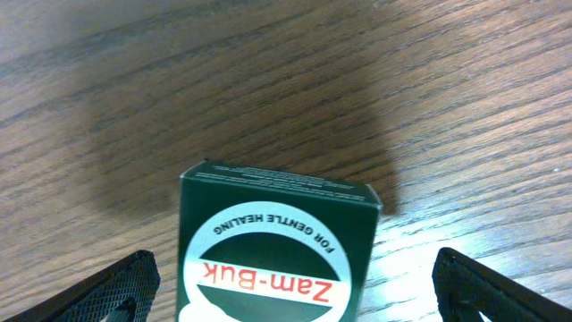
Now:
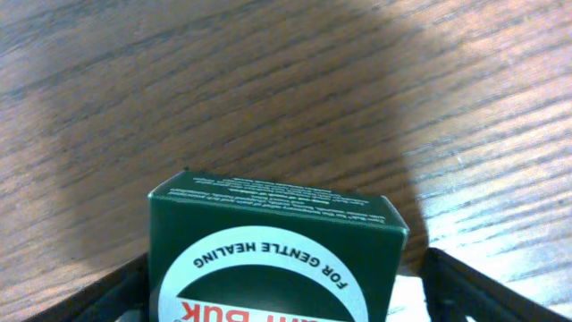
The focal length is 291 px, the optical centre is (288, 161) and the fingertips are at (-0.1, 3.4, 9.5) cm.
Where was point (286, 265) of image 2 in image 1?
[286, 233]
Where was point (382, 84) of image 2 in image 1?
[366, 93]
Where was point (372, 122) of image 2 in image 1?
[358, 123]
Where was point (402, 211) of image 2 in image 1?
[383, 196]
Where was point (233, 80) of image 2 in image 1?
[247, 88]
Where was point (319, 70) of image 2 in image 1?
[315, 81]
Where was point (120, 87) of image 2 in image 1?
[155, 92]
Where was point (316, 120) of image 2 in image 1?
[313, 121]
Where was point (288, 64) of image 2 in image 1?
[290, 76]
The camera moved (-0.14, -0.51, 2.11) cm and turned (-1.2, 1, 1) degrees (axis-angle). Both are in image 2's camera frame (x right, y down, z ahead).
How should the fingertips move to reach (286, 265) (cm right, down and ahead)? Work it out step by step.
Same point in image 1: (286, 233)
Lens distortion: small
With the camera's turn undone = (286, 233) rotated by (1.2, -1, -1) degrees = (282, 227)
Parallax in y = 227 - 265 = -38 px
Pixels from centre = 227 - 161 = 66 px
Depth = (focal length × move down - pixels from centre × move ahead) / parallax = (291 × (-0.51) - 66 × 2.11) / (-38) = (-148.41 - 139.26) / (-38) = -287.67 / (-38) = 7.6 cm
Right of the camera = (x - centre x) × depth / focal length = (286 - 288) × 7.6 / 291 = -0.1 cm
Down from the camera = (y - centre y) × depth / focal length = (265 - 161) × 7.6 / 291 = 2.7 cm
From the fingertips = (right, down, depth) - fingertips = (-0.1, 2.7, 7.6) - (-0.1, 3.4, 9.5) = (0.0, -0.7, -1.9) cm
Would the fingertips close on that exact spot? maybe
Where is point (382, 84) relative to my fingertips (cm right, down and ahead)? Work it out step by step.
Same point in image 1: (366, 93)
Lens distortion: small
With the camera's turn undone = (366, 93) rotated by (1.2, -1, -1) degrees = (360, 86)
Parallax in x = 360 - 382 = -22 px
Pixels from centre = 360 - 288 = 72 px
Depth = (focal length × move right - pixels from centre × move ahead) / parallax = (291 × (-0.14) - 72 × 2.11) / (-22) = (-40.74 - 151.92) / (-22) = -192.66 / (-22) = 8.8 cm
Right of the camera = (x - centre x) × depth / focal length = (382 - 288) × 8.8 / 291 = 2.8 cm
Down from the camera = (y - centre y) × depth / focal length = (84 - 161) × 8.8 / 291 = -2.3 cm
From the fingertips = (right, down, depth) - fingertips = (2.8, -2.3, 8.8) - (-0.1, 3.4, 9.5) = (2.9, -5.7, -0.7) cm
Would the fingertips close on that exact spot? no
